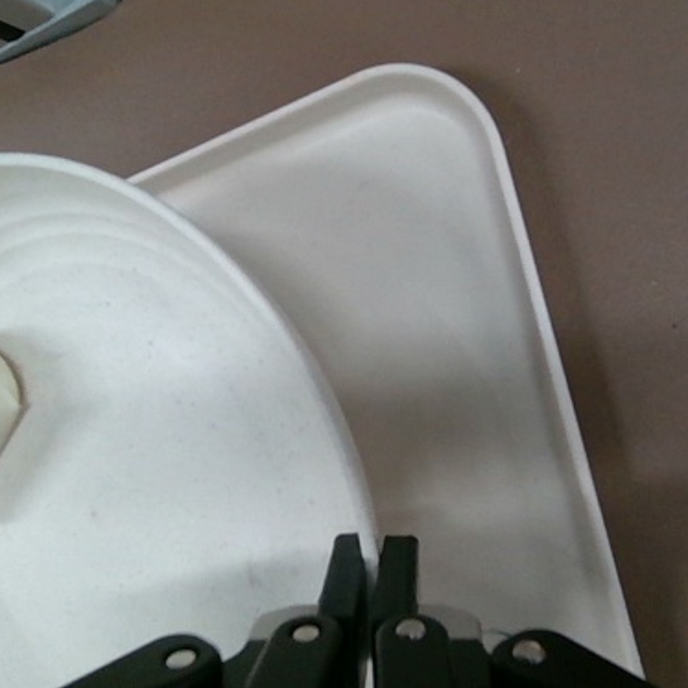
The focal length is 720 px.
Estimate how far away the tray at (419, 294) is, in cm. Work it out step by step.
Real span: about 16.6 cm
Edge pixels: (284, 107), (626, 605)
Span in pixels = sqrt((626 - 284)^2 + (605 - 107)^2) = 604 px
Distance = focal length * real span / span in pixels = 720 * 16.6 / 604 = 19.8 cm
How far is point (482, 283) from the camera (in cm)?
19.6
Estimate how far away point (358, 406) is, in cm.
20.9
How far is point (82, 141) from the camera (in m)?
0.260
